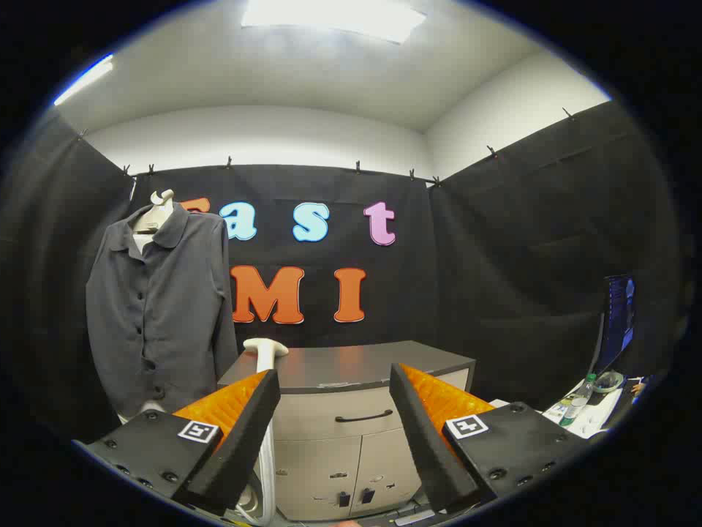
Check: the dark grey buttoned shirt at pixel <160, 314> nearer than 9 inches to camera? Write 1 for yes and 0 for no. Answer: 0
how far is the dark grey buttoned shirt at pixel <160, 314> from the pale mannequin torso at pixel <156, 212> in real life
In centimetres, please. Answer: Around 33.7 centimetres
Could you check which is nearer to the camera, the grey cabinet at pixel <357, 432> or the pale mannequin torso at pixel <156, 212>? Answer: The grey cabinet
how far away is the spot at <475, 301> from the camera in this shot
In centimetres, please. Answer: Around 118.9 centimetres
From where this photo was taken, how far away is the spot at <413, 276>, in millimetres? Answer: Around 1410 millimetres
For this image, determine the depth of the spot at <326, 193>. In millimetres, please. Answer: Around 1384 millimetres
